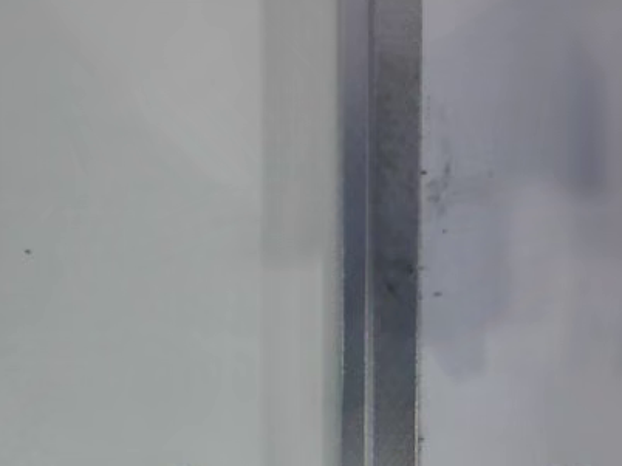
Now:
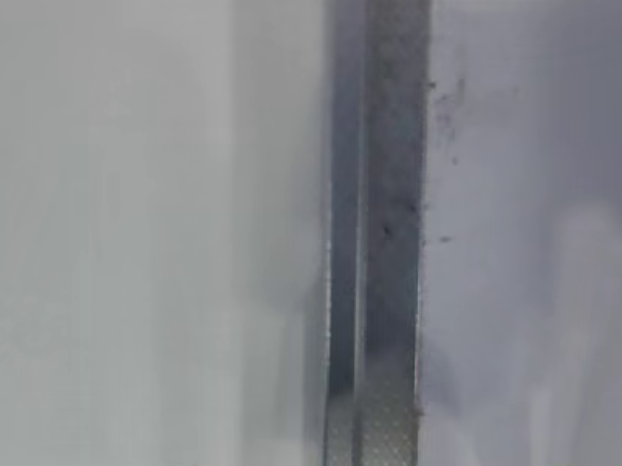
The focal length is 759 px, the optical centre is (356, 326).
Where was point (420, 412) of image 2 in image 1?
[421, 437]
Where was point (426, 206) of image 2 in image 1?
[421, 267]
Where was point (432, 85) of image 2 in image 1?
[424, 172]
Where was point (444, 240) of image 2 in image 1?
[437, 295]
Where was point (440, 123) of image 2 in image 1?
[430, 201]
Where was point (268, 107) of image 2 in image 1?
[293, 192]
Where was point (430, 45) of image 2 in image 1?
[421, 141]
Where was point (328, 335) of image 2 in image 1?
[344, 373]
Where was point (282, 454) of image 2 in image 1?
out of view
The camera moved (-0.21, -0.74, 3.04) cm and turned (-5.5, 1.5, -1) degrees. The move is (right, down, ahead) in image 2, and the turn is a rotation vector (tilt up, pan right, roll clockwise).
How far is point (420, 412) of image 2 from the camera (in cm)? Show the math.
Same point in image 1: (421, 437)
Lens distortion: small
With the camera's turn undone = (421, 437) rotated by (5.5, -1.5, 1) degrees = (399, 364)
Shift in y = 364 - 412 = -48 px
Pixels from centre = 364 - 326 = 38 px
Depth = (focal length · move down - pixels from centre · move ahead) / shift = (759 · (-0.74) - 38 · 3.04) / (-48) = (-561.66 - 115.52) / (-48) = -677.18 / (-48) = 14.1 cm
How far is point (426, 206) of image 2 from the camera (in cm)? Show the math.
Same point in image 1: (421, 267)
Lens distortion: small
With the camera's turn undone = (421, 267) rotated by (5.5, -1.5, 1) degrees = (403, 194)
Shift in x = 403 - 426 = -23 px
Pixels from centre = 403 - 356 = 47 px
Depth = (focal length · move right - pixels from centre · move ahead) / shift = (759 · (-0.21) - 47 · 3.04) / (-23) = (-159.39 - 142.88) / (-23) = -302.27 / (-23) = 13.1 cm
